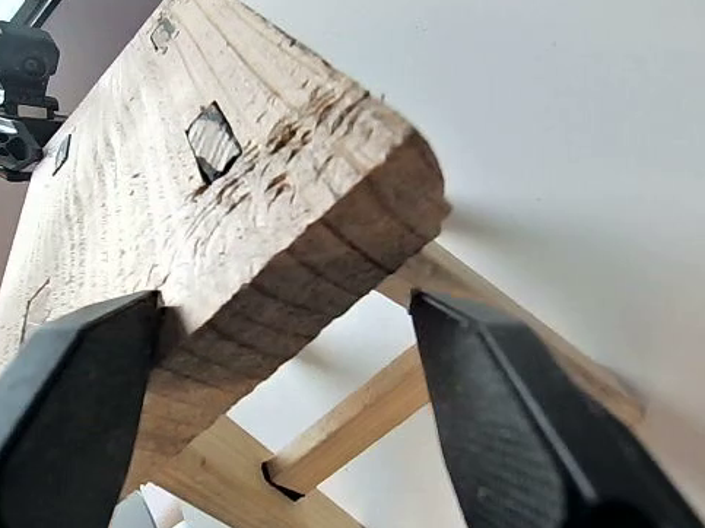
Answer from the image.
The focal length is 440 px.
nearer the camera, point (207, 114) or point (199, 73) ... point (207, 114)
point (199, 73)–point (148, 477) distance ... 13.8 centimeters
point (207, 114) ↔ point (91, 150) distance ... 10.4 centimeters
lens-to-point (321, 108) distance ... 10.0 centimeters
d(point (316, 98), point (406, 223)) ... 3.8 centimeters
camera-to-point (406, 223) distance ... 9.1 centimeters
